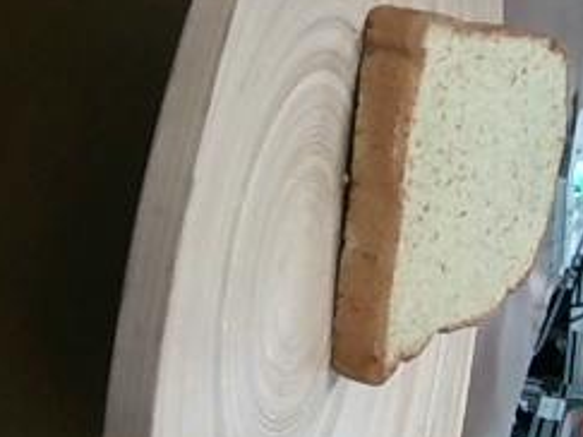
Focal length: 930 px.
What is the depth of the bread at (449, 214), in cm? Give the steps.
Physical size ≈ 10.3 cm
Edges: (435, 337), (472, 22)
Size in pixels = √((472 − 435)² + (337 − 22)²) = 317 px
Depth = focal length × physical size ÷ size in pixels = 930 × 10.3 ÷ 317 = 30.2 cm
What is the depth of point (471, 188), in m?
0.305
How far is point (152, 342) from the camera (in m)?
0.127
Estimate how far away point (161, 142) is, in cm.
13.0
